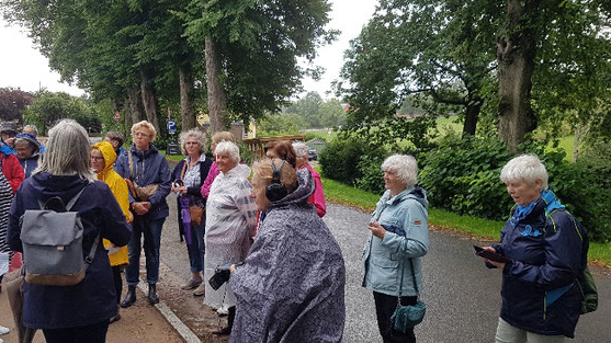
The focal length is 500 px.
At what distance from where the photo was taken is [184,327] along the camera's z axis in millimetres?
5011

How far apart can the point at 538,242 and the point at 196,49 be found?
2031 centimetres

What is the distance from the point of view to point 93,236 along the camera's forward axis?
9.20 feet

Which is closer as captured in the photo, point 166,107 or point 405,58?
point 405,58

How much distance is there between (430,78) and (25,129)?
17.2m

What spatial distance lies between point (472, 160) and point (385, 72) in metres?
10.4

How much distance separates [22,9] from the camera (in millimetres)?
35288

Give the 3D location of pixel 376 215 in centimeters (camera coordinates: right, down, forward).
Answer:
(58, 36, 406)

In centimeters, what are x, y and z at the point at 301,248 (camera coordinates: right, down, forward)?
(-2, 39, 252)

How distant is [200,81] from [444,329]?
25.8m

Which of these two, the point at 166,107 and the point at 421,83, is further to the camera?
the point at 166,107

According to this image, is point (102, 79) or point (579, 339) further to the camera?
point (102, 79)

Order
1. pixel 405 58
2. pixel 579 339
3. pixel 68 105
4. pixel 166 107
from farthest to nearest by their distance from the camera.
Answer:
pixel 68 105 → pixel 166 107 → pixel 405 58 → pixel 579 339

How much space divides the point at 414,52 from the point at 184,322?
18644 millimetres

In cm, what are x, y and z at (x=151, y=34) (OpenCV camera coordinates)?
(-717, -639, 2294)

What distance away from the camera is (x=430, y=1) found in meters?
19.4

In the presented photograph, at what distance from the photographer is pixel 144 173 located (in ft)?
19.0

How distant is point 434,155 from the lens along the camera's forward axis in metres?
13.7

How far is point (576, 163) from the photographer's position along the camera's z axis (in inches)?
427

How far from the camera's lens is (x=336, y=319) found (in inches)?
103

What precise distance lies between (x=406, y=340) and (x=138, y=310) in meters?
3.20

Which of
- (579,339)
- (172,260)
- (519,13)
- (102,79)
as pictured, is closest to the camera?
(579,339)

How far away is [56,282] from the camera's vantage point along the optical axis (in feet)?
8.51
